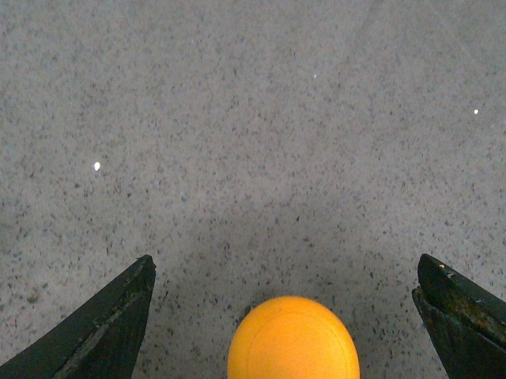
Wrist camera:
Input: Before approaching the yellow button, how far must I move horizontally and vertically to be lined up?
Output: right: 0.1 cm and down: 0.6 cm
